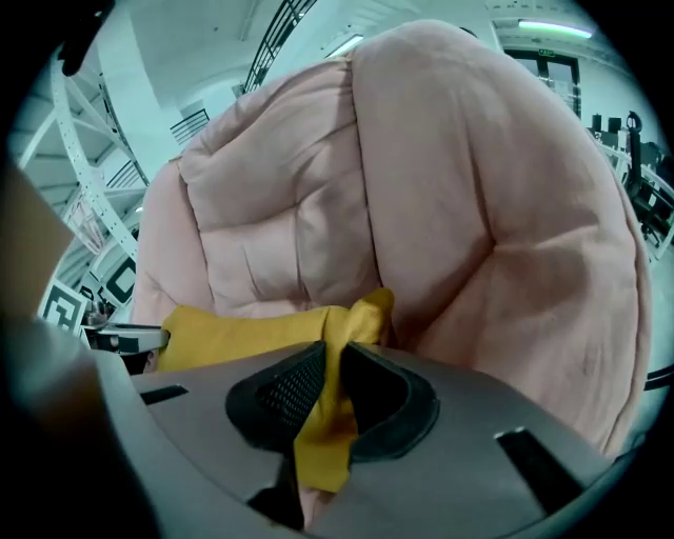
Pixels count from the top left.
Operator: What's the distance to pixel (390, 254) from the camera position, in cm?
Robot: 14.8 cm.
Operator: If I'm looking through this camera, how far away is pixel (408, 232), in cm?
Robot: 12.4 cm.
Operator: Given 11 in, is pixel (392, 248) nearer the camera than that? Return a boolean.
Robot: True
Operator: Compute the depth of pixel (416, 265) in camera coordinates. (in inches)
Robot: 4.8 in.
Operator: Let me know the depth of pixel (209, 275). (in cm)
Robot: 27.1 cm.
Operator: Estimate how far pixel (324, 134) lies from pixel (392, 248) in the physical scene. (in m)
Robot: 0.159 m.
